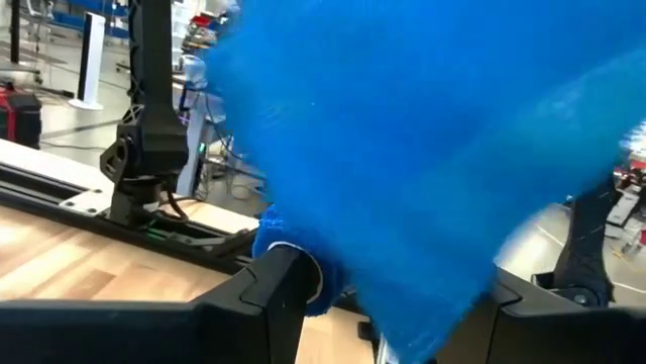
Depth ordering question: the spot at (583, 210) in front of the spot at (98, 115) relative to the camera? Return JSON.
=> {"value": true}
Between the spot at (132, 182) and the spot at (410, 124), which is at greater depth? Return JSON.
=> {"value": "spot at (132, 182)"}
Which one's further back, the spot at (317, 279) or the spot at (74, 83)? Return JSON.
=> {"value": "spot at (74, 83)"}
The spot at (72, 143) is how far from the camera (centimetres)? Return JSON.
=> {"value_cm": 239.0}
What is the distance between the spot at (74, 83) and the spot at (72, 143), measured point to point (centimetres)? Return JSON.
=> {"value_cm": 154.0}
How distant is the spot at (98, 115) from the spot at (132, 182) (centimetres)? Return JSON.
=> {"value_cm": 341.7}
